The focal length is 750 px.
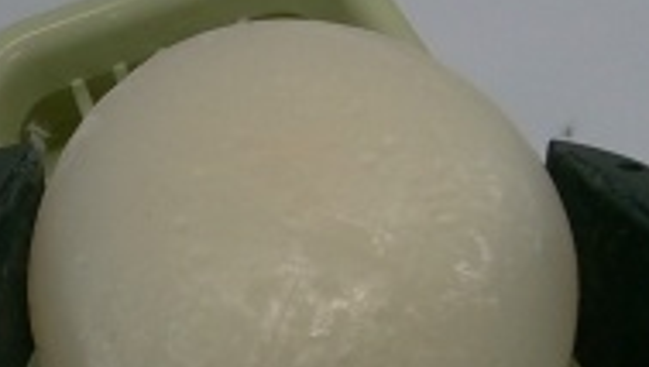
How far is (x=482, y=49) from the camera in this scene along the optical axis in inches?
7.06

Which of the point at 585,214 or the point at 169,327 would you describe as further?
the point at 585,214

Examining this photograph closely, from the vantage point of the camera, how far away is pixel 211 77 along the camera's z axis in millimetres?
87

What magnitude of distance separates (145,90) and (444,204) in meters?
0.04

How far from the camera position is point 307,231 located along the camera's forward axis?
77 millimetres

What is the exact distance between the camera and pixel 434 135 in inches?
3.35

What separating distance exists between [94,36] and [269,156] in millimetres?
70

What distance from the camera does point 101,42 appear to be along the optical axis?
0.14 m

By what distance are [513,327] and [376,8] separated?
78mm

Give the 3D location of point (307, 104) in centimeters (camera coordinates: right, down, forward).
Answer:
(-0.2, -0.9, 8.4)

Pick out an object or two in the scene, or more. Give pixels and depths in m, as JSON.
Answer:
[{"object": "round cream soap", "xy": [303, 286], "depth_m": 0.075}]

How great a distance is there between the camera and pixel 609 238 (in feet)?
0.29

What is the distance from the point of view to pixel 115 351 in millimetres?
73

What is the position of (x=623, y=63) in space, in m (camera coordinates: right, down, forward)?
(0.068, -0.028, 0.183)

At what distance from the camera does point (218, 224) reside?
3.01 inches
